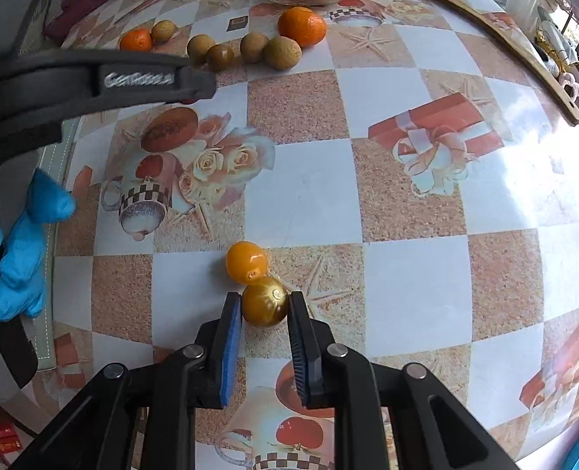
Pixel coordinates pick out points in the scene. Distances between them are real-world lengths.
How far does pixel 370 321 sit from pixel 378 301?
0.012 m

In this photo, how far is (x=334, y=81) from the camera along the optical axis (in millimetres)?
164

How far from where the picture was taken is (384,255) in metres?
0.137

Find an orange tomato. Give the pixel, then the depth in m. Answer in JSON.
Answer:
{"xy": [247, 262], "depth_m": 0.131}

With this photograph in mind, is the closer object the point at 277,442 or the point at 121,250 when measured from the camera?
the point at 277,442

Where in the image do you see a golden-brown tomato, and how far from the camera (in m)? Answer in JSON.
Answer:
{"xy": [264, 301], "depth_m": 0.119}

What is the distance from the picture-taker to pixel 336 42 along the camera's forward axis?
17.1cm

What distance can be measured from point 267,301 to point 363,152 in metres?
0.102

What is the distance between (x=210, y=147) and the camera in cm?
16.8

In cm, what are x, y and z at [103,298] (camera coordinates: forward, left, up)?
(16.0, 13.9, -4.9)

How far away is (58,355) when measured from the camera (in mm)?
157

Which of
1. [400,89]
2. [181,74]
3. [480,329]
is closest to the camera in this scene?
[181,74]

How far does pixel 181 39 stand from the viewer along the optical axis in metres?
0.206

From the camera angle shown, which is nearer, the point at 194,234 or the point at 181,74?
the point at 181,74

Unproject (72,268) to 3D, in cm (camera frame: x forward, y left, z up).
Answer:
(17.2, 18.7, -3.0)

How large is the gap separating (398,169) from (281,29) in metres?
0.136

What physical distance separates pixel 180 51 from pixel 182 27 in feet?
0.167

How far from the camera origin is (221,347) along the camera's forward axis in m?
0.075

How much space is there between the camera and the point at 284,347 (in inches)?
5.33
